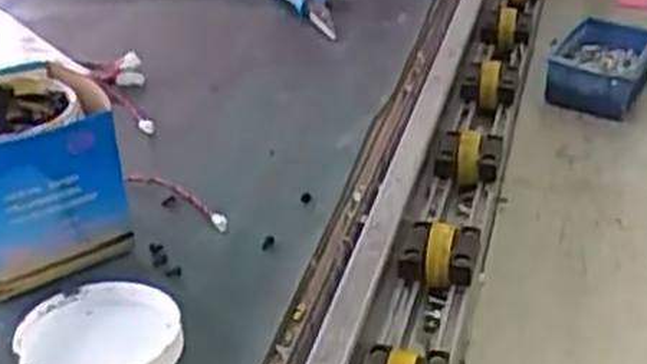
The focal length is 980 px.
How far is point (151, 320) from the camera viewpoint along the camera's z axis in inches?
23.78

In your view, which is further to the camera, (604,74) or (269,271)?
(604,74)

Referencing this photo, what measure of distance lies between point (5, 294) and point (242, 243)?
148mm

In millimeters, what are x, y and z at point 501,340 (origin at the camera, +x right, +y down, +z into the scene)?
(128, 115, 701)

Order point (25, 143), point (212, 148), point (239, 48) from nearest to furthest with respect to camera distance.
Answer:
point (25, 143) < point (212, 148) < point (239, 48)

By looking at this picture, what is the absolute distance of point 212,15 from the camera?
102.6 cm

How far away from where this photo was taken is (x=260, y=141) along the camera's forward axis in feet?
2.625

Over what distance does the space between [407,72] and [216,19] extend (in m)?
0.228

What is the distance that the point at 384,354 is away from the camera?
600 millimetres

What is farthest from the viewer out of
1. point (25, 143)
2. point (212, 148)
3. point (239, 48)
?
point (239, 48)

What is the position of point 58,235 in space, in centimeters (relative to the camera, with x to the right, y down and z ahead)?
(-15.7, 3.3, 62.7)

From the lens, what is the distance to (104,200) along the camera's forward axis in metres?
0.634

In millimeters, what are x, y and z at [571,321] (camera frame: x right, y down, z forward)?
(182, 103, 707)

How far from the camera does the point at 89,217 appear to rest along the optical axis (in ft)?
2.068

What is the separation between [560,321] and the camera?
70.9 centimetres

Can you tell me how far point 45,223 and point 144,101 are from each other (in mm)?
251

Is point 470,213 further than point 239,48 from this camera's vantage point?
No

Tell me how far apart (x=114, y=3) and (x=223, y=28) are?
11.6cm

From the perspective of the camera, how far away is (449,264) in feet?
2.269

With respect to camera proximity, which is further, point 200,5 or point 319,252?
point 200,5

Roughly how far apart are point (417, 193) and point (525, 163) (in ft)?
0.474

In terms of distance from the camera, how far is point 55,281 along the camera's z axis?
2.056ft

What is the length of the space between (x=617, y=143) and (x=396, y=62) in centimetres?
23.6
